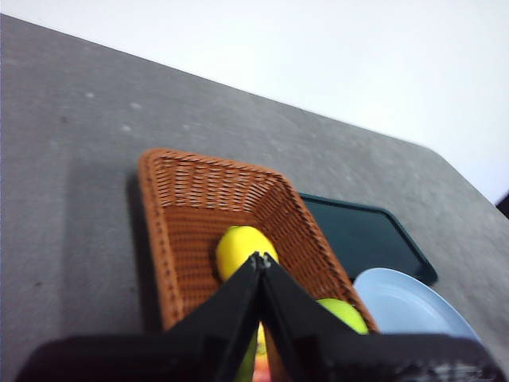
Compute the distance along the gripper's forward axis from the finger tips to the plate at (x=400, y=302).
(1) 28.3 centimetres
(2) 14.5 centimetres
1
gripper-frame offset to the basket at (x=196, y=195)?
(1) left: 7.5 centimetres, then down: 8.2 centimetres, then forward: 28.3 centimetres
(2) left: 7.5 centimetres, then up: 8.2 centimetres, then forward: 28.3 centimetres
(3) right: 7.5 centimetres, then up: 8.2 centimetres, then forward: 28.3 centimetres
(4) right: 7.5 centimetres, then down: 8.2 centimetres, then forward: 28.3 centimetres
1
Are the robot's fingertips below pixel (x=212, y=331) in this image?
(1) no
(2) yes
1
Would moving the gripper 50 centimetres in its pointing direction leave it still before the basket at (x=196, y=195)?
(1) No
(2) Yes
1
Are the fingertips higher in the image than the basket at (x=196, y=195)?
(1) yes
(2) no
2
